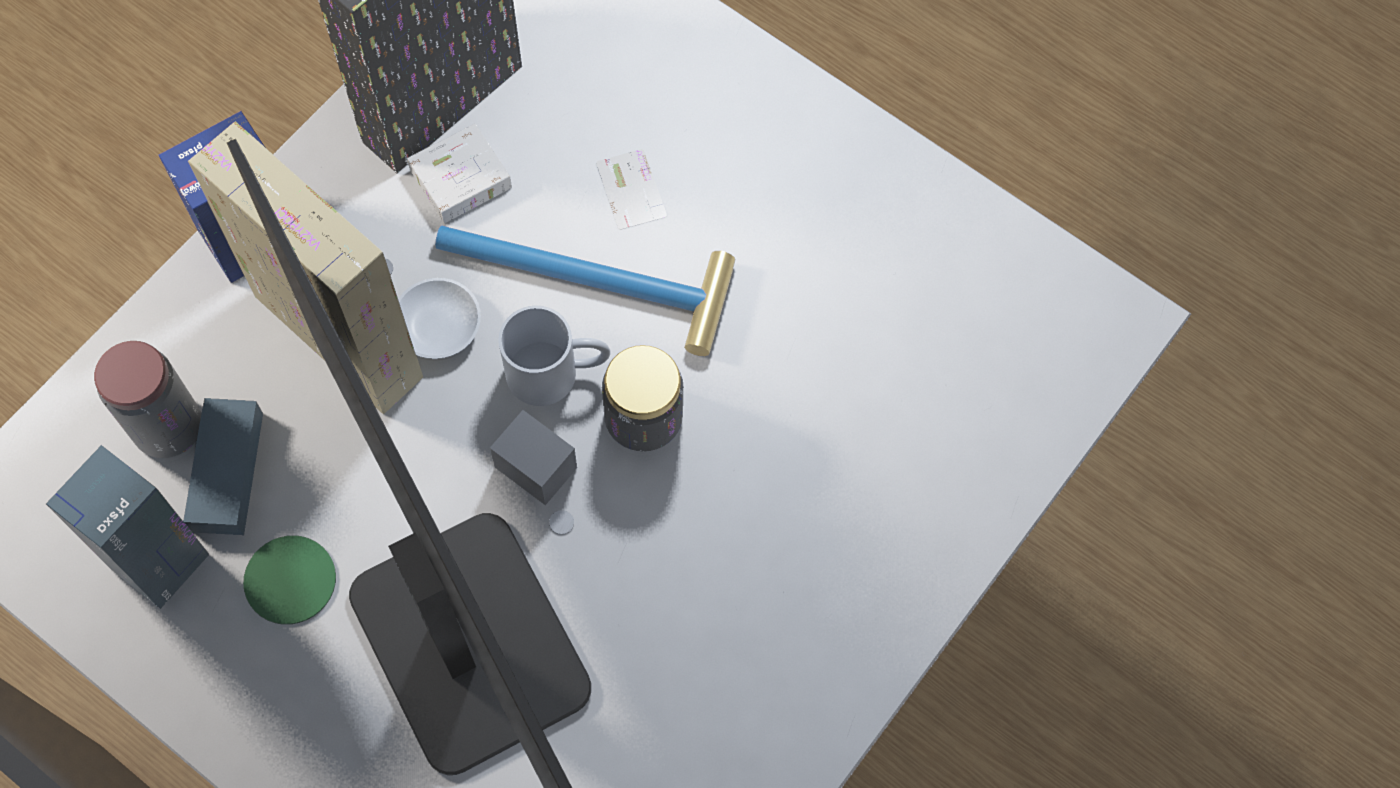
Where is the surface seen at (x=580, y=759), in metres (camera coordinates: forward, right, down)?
(1.691, -0.112, 0.344)

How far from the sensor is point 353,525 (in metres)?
1.77

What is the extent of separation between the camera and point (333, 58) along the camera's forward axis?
9.789 feet

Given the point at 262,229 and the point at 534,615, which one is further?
the point at 534,615

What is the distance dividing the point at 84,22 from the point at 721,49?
1479 millimetres

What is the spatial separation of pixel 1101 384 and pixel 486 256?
2.125 feet

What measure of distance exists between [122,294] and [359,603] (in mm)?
1276

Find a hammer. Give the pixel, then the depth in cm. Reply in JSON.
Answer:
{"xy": [609, 278], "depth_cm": 185.3}

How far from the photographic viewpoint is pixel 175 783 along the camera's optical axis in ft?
8.31

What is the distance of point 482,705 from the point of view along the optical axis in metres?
1.70

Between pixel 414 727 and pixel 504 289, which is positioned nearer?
pixel 414 727

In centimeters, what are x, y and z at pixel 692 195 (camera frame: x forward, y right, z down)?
(191.9, -0.8, -21.2)

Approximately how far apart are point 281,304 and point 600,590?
0.42 meters

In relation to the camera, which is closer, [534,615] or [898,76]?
[534,615]

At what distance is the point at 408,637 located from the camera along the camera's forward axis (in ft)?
5.65

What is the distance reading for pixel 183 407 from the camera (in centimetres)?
173.7

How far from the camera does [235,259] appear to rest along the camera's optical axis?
1836mm

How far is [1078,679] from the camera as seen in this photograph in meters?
2.61
